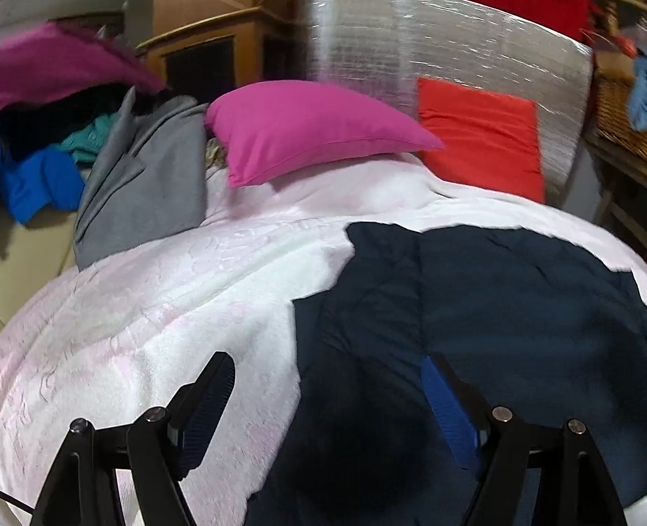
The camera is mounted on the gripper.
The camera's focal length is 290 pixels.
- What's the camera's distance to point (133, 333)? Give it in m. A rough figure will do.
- 0.26m
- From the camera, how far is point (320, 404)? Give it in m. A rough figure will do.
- 0.15m
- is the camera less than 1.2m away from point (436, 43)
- yes
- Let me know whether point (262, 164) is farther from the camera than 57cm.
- no
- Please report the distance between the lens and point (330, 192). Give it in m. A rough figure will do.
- 0.51m
